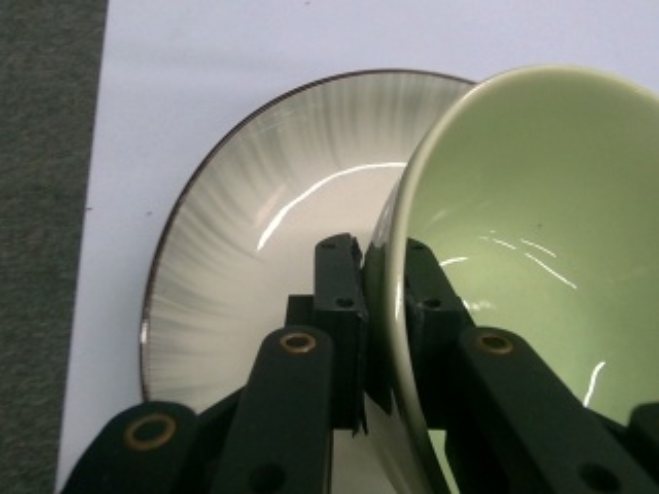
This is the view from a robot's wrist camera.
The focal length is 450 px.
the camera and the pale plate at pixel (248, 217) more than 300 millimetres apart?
No.
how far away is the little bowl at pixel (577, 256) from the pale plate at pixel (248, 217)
That's roughly 103 millimetres.
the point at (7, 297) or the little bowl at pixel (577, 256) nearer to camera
The little bowl at pixel (577, 256), by the look of it.
